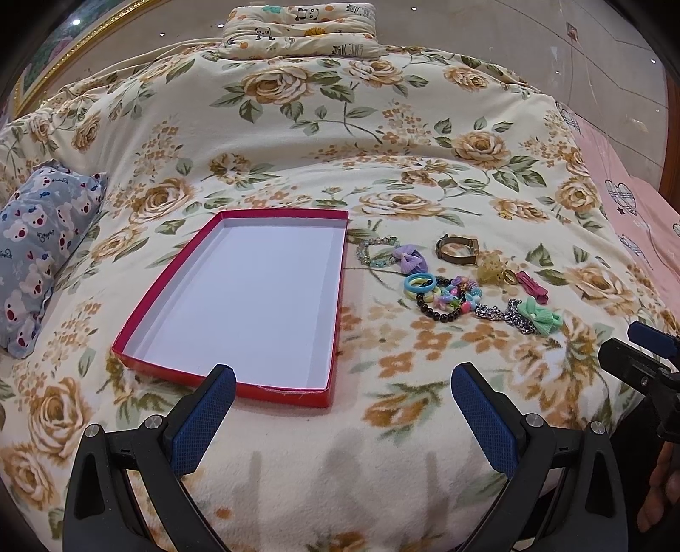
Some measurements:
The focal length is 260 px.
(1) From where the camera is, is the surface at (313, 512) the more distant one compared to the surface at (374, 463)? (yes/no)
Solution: no
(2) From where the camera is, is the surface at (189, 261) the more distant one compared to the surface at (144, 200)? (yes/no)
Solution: no
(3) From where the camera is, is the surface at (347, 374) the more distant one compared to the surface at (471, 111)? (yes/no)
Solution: no
